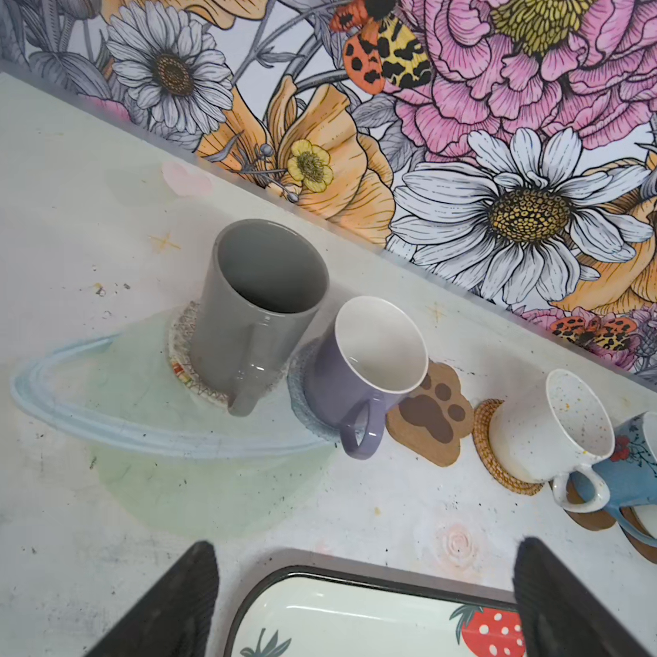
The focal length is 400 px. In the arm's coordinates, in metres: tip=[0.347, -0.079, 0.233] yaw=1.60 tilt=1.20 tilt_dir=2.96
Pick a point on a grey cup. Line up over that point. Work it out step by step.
Grey cup: at (247, 366)
Going straight down, the gripper lands at: (198, 644)
Gap right in the image ~ -0.019 m (measured in the arm's xy plane; from this camera angle, the point appears right of the landing spot)
Gap up in the image ~ 0.127 m
Image right, in the arm's axes = (cos(yaw), sin(yaw)) = (cos(1.60), sin(1.60)) = (-0.029, 1.000)
Image up, in the arm's axes = (-sin(yaw), cos(yaw)) = (-1.000, -0.029)
Move = gap right * image right + gap up * image up = -0.019 * (-0.029, 1.000) + 0.127 * (-1.000, -0.029) = (-0.126, -0.023) m
Target = tip + move = (0.347, -0.079) + (-0.126, -0.023) = (0.221, -0.102) m
Distance to move = sqrt((-0.126)**2 + (-0.023)**2) = 0.128 m
Lined up before moving (within 0.02 m)? 0.128 >= 0.02, so no
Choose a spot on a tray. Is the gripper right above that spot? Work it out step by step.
Tray: at (369, 640)
Going straight down, the gripper lands at: (198, 644)
Gap right in the image ~ 0.117 m
Gap up in the image ~ 0.004 m
Image right, in the arm's axes = (cos(yaw), sin(yaw)) = (cos(1.60), sin(1.60)) = (-0.029, 1.000)
Image up, in the arm's axes = (-sin(yaw), cos(yaw)) = (-1.000, -0.029)
Move = gap right * image right + gap up * image up = 0.117 * (-0.029, 1.000) + 0.004 * (-1.000, -0.029) = (-0.007, 0.117) m
Target = tip + move = (0.347, -0.079) + (-0.007, 0.117) = (0.340, 0.038) m
Distance to move = sqrt((-0.007)**2 + 0.117**2) = 0.117 m
Lined up (within 0.02 m)? 0.117 >= 0.02, so no
